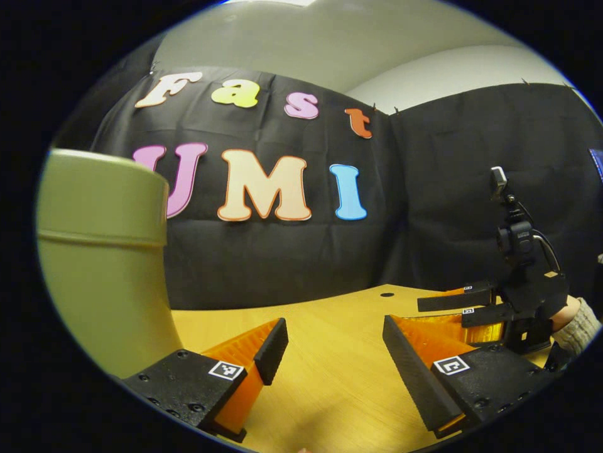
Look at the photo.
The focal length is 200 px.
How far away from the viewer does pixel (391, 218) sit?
92.4 centimeters
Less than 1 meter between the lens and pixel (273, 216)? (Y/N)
Y
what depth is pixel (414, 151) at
91.1 centimeters
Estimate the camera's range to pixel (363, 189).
88.5 centimeters
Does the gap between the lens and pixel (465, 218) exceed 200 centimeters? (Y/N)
N
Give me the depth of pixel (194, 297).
54.5 centimeters
